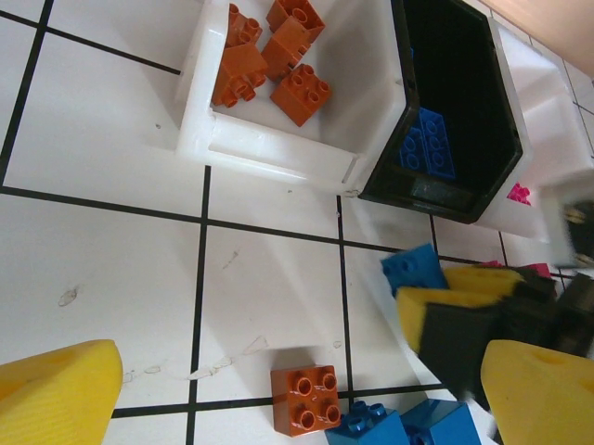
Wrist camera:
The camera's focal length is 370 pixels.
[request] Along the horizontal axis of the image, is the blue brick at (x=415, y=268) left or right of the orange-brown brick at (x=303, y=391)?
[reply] Right
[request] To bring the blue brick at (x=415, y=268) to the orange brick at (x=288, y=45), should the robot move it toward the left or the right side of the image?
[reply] Left
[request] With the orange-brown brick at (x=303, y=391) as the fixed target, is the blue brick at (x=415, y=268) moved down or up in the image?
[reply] Down
